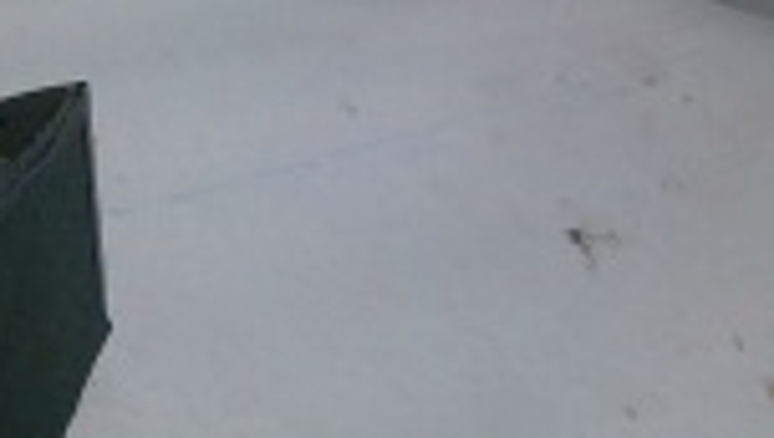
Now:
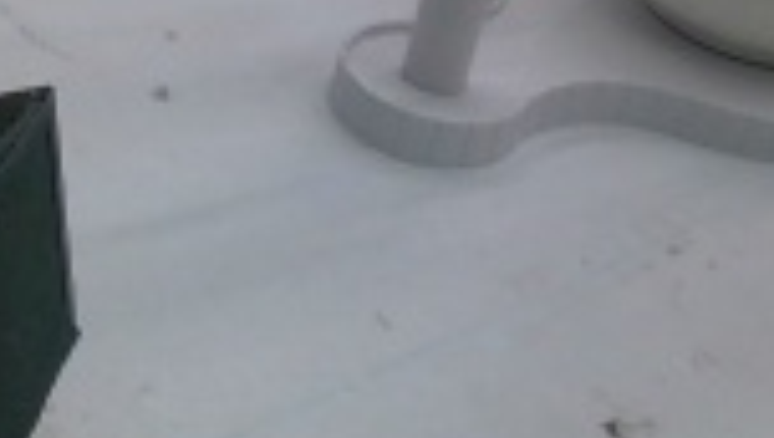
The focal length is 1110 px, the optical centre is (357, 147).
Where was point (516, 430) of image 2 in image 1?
[479, 226]
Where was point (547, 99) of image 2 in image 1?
out of view
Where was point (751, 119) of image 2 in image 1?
out of view
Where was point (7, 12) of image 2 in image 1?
out of view
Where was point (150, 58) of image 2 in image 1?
out of view
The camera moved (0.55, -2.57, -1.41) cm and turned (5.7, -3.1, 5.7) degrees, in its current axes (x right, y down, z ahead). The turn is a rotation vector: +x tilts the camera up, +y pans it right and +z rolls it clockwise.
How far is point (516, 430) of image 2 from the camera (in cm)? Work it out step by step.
In image 1: (479, 226)
Lens distortion: small
With the camera's turn undone = (479, 226) rotated by (-5.7, 3.1, -5.7) degrees = (555, 323)
Disparity in y = 323 - 430 = -107 px
Pixels from centre = 323 - 147 = 176 px
Depth = (focal length * move down - pixels from centre * move ahead) / disparity = (1110 * (-2.57) - 176 * (-1.41)) / (-107) = (-2852.7 - (-248.16)) / (-107) = -2604.54 / (-107) = 24.3 cm
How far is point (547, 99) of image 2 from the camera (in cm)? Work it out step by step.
In image 1: out of view, so can't triangulate
Depth ~ 34.0 cm
